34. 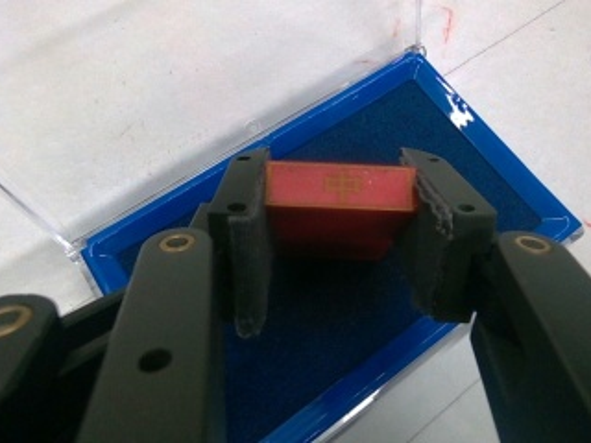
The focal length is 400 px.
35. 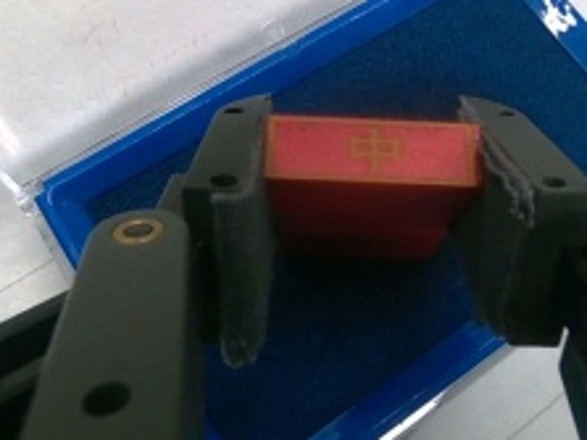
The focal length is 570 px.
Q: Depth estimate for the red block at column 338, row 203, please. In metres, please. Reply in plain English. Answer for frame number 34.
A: The distance between the lens and the red block at column 338, row 203 is 0.095 metres.
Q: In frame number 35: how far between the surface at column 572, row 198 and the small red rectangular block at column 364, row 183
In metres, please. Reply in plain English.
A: The real-world distance between the surface at column 572, row 198 and the small red rectangular block at column 364, row 183 is approximately 0.032 metres.
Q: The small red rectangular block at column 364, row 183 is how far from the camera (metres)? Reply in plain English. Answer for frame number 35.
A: The scene depth at the small red rectangular block at column 364, row 183 is 0.095 metres.
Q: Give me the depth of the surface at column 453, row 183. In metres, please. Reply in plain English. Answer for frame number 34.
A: The z-distance from the camera to the surface at column 453, row 183 is 0.091 metres.
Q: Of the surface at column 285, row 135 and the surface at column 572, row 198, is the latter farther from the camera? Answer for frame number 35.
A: No
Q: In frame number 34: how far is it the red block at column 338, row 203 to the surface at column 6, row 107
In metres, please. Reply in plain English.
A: The real-world distance between the red block at column 338, row 203 and the surface at column 6, row 107 is approximately 0.139 metres.
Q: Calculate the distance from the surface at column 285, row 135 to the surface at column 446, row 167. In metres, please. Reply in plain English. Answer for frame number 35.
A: Measured in 3D, the distance from the surface at column 285, row 135 to the surface at column 446, row 167 is 0.028 metres.
